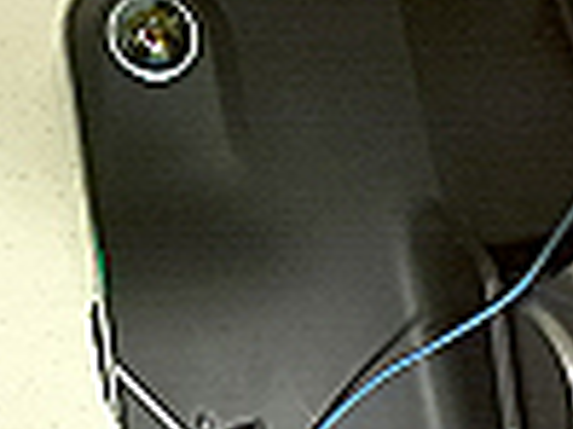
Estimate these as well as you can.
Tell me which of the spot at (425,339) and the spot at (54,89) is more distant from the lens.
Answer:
the spot at (54,89)
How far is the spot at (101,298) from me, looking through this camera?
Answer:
about 12.6 inches
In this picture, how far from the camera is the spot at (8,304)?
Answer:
about 23.0 inches
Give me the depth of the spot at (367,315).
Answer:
about 13.0 inches
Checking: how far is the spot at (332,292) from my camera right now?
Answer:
about 13.1 inches
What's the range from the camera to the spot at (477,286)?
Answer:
about 12.2 inches
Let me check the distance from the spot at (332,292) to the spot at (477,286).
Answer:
about 3.5 inches
